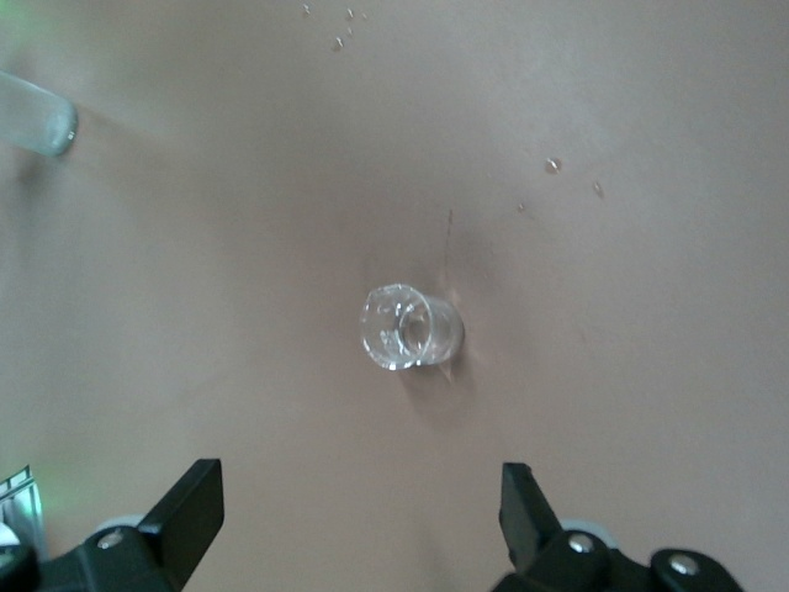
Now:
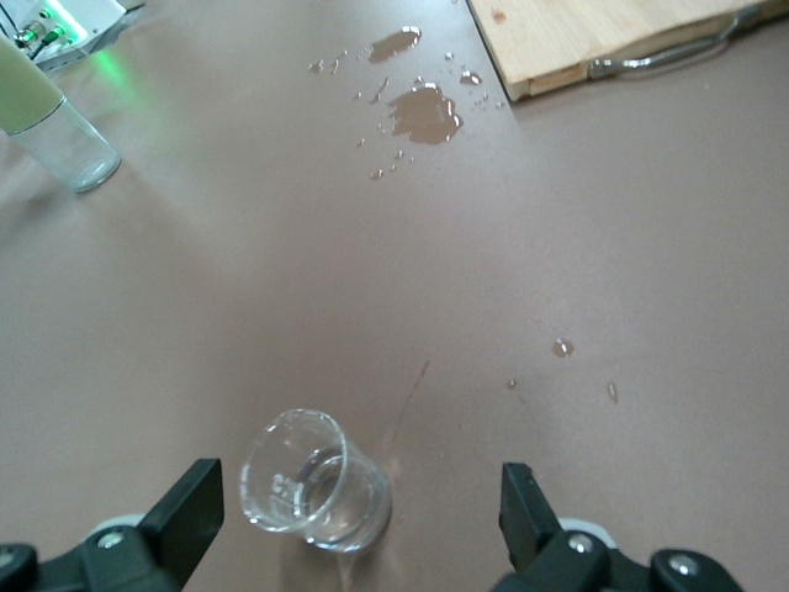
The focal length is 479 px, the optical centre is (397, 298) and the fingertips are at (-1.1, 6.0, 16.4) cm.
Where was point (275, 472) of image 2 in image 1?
[380, 331]
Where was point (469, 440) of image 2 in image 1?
[501, 260]
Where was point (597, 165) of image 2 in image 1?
out of view
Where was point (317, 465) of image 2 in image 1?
[401, 315]
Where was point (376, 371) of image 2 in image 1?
[414, 232]
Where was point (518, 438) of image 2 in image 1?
[536, 246]
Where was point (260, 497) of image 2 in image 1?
[380, 350]
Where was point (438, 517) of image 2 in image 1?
[496, 318]
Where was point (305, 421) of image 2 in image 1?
[386, 294]
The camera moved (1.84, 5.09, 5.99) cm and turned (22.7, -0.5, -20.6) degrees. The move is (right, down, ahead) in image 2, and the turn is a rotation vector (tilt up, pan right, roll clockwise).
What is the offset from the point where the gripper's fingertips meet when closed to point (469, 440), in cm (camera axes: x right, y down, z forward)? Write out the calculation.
Same point in image 1: (501, 260)
Lens distortion: small
With the camera's turn undone = (501, 260) rotated by (-22.7, 0.5, 20.6) degrees = (484, 495)
Disparity in y = 495 - 440 = 55 px
Pixels from centre = 495 - 298 = 197 px
Depth = (focal length * move down - pixels from centre * move ahead) / disparity = (479 * 5.09 - 197 * 5.99) / 55 = (2438.11 - 1180.03) / 55 = 1258.08 / 55 = 22.9 cm
Right of the camera = (x - centre x) * depth / focal length = (469 - 397) * 22.9 / 479 = 3.4 cm
Down from the camera = (y - centre y) * depth / focal length = (440 - 298) * 22.9 / 479 = 6.8 cm
From the fingertips = (right, down, depth) - fingertips = (3.4, 6.8, 22.9) - (-1.1, 6.0, 16.4) = (4.5, 0.8, 6.5) cm
Between the fingers? no
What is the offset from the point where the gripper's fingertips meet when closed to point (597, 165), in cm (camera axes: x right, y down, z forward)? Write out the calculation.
Same point in image 1: out of view, so can't triangulate
Depth ≈ 31.5 cm
Right of the camera = (x - centre x) * depth / focal length = (597 - 397) * 31.5 / 479 = 13.2 cm
Down from the camera = (y - centre y) * depth / focal length = (165 - 298) * 31.5 / 479 = -8.7 cm
From the fingertips = (right, down, depth) - fingertips = (13.2, -8.7, 31.5) - (-1.1, 6.0, 16.4) = (14.3, -14.7, 15.1) cm
Between the fingers? no
